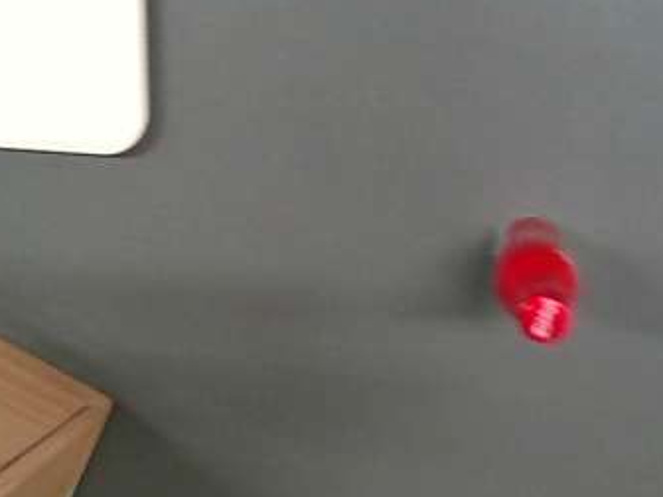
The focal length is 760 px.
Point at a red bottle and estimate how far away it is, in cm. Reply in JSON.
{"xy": [535, 275], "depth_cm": 44.9}
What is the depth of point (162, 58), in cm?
58.1
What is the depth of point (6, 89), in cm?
59.6
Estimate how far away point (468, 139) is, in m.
0.57
